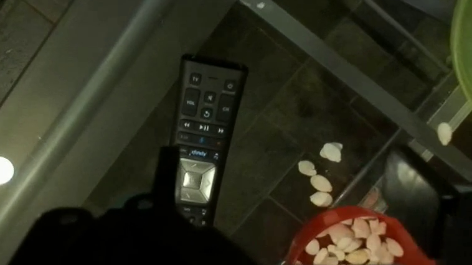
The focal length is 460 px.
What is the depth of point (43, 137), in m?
0.385
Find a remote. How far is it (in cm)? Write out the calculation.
Pixel: (212, 78)
Endpoints: (172, 136), (229, 147)
Size in pixels = √((229 - 172)² + (147 - 136)²) = 58 px
True size ≈ 4.5 cm
Distance from the camera = focal length · true size / size in pixels = 460 · 4.5 / 58 = 35.7 cm
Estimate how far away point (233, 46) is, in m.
0.380
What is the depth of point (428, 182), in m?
0.133
